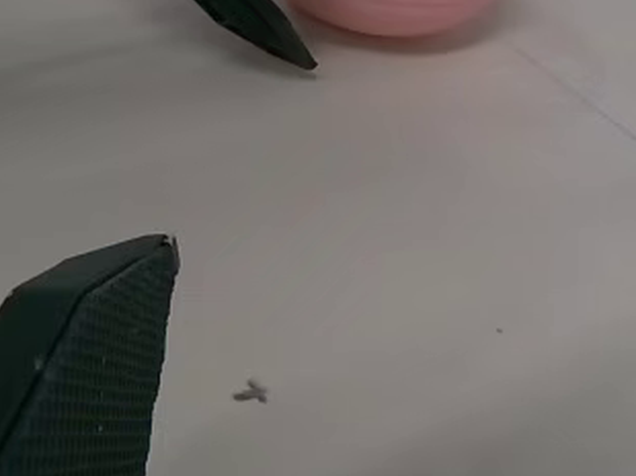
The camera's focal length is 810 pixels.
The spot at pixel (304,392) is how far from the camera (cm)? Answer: About 22.2 cm.
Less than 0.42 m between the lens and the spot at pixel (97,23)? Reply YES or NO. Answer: YES.
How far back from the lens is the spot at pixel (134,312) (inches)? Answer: About 3.5 in.
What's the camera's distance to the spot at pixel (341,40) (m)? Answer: About 0.348 m.
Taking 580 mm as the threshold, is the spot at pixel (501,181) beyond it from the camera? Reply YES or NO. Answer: NO.
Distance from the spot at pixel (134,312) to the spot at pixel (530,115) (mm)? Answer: About 275 mm.
